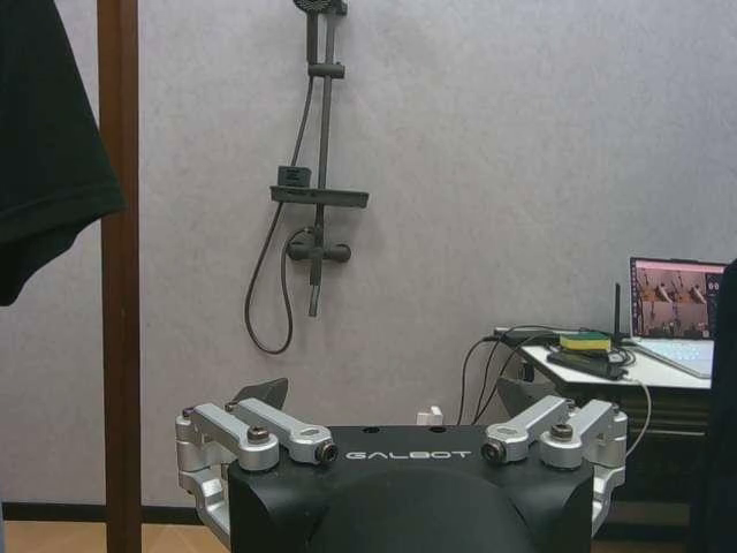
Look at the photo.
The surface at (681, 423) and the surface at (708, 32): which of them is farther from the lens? surface at (708, 32)
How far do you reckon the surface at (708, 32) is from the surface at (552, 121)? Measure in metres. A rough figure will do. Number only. 0.6
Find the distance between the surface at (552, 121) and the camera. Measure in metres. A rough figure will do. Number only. 1.4
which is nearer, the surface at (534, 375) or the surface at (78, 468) surface at (534, 375)
